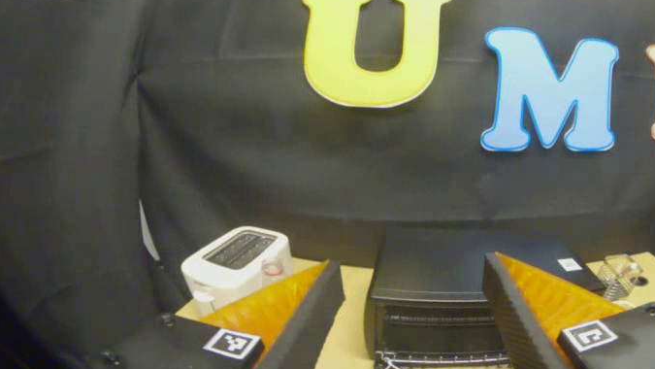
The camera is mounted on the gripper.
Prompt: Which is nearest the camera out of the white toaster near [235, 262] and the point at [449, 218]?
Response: the white toaster near [235, 262]

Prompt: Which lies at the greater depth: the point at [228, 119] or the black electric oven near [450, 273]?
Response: the point at [228, 119]

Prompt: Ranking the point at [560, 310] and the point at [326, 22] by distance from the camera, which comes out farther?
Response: the point at [326, 22]

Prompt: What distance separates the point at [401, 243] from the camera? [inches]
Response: 21.0 inches

